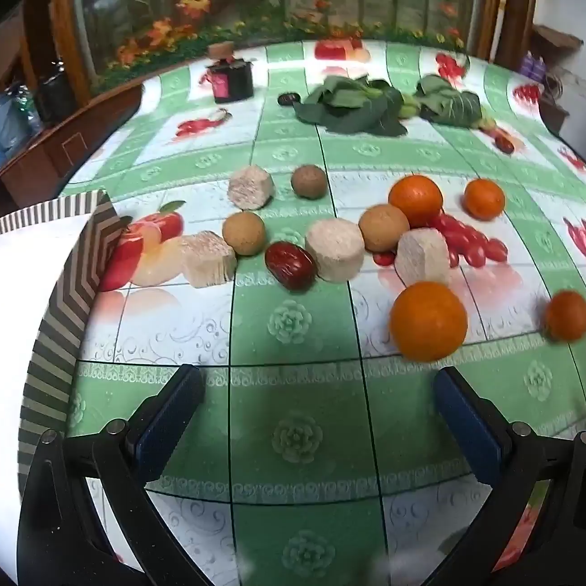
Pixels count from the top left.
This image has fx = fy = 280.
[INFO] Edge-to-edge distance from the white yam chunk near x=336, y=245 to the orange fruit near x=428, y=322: 31mm
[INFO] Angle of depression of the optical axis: 58 degrees
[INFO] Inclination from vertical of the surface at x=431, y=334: 44 degrees
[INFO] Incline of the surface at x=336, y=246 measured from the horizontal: 11 degrees
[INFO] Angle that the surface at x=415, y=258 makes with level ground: 77 degrees
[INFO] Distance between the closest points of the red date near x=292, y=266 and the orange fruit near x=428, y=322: 39mm
